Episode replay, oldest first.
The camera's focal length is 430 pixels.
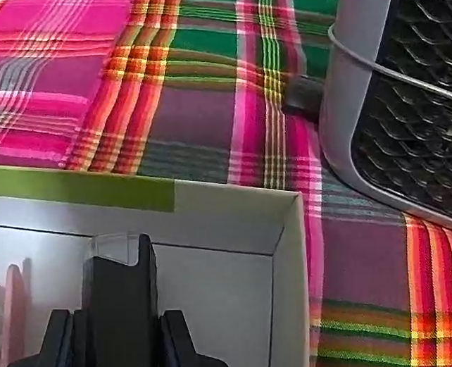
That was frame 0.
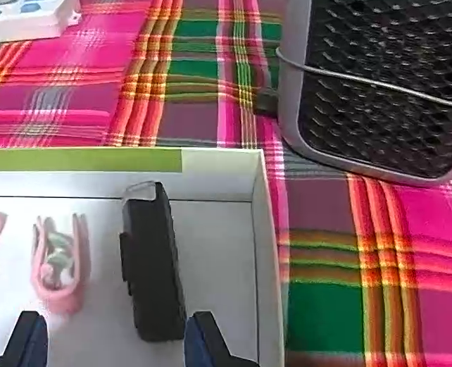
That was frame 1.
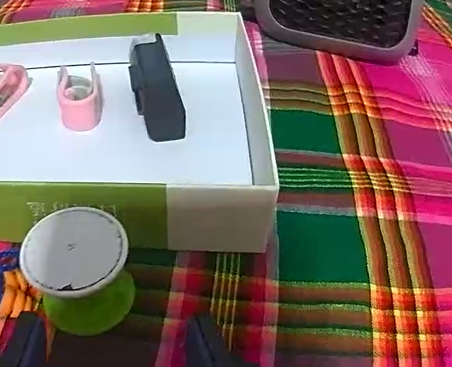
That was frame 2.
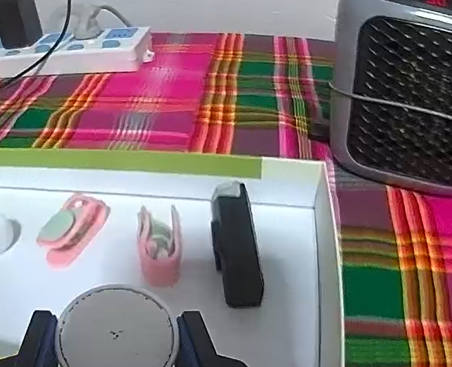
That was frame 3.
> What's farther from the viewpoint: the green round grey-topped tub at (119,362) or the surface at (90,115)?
The surface at (90,115) is further away.
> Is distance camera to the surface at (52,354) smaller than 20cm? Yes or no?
yes
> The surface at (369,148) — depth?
26.9cm or so.
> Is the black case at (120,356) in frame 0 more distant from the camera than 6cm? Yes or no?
yes
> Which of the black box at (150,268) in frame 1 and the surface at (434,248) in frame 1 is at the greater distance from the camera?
It's the surface at (434,248) in frame 1.
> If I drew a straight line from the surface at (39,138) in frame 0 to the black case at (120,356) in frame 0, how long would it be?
About 11.7cm.
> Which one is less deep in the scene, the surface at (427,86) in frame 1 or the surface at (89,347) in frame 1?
The surface at (89,347) in frame 1 is closest.
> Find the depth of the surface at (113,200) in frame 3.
Its depth is about 26.8cm.
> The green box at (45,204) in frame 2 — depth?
The green box at (45,204) in frame 2 sits about 14.1cm away.
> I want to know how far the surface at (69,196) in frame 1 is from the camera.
About 21.2cm from the camera.
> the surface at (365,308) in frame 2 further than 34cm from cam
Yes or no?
no
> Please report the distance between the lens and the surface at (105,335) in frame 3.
Estimated at 10.6cm.
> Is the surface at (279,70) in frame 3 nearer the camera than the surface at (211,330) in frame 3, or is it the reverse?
The nearer one is the surface at (211,330) in frame 3.
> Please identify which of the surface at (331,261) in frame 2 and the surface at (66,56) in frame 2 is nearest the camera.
The surface at (331,261) in frame 2, I think.
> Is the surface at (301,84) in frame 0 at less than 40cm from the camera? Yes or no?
yes
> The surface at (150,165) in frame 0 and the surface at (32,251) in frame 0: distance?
My estimate is 5.9cm.
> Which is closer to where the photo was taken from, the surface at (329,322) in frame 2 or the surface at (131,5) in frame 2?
The surface at (329,322) in frame 2 is closest.
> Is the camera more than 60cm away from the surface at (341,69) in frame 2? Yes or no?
no
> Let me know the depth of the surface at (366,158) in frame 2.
Its depth is about 21.1cm.
